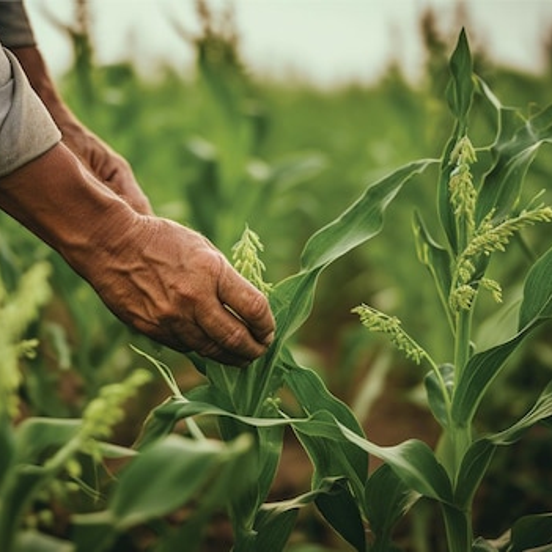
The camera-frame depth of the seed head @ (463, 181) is 1.077 m.
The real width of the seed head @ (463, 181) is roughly 0.020 m.
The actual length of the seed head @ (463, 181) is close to 0.075 m.
